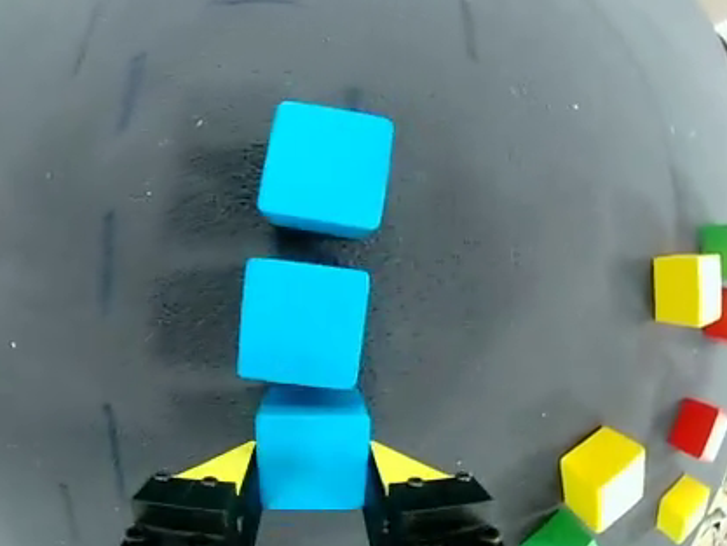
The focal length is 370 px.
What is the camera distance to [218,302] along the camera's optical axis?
0.366 ft

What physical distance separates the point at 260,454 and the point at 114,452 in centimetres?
7.5

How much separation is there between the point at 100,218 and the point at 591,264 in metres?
0.190

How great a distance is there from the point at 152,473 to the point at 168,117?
13.3cm

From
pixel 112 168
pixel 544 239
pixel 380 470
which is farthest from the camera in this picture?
pixel 544 239

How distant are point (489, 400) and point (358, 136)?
10.1cm

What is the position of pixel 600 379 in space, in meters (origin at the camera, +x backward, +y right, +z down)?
(-0.134, 0.107, 0.043)

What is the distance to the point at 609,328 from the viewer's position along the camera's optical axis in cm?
13.4

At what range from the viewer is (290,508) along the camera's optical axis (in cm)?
8.3

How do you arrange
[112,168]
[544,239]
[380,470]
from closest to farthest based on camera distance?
[380,470] < [112,168] < [544,239]

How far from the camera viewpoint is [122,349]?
106 millimetres

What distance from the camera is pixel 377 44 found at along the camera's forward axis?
0.396ft

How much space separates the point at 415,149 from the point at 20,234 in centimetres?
15.7

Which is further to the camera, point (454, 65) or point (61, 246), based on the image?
point (454, 65)

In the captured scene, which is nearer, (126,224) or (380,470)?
(380,470)

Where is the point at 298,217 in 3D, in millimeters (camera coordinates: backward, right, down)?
(-86, -15, -13)

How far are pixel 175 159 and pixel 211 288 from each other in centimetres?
4.7

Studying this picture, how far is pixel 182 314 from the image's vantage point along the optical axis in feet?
0.359

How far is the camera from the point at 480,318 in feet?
0.409

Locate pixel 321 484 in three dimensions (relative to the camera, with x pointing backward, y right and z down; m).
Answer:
(-0.085, -0.010, 0.055)

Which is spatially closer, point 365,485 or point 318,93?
point 365,485

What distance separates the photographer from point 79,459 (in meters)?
0.101

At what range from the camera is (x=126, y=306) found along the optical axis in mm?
106
